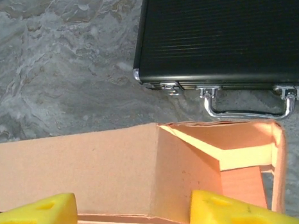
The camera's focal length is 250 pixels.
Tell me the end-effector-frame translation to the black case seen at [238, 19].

Right 13.0 centimeters, up 4.2 centimeters, forward 24.7 centimeters

